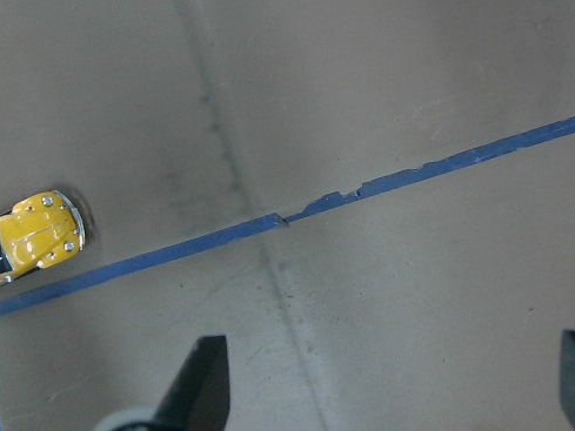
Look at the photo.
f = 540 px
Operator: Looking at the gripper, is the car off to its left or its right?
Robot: Left
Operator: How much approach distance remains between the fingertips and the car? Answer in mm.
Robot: Approximately 190 mm
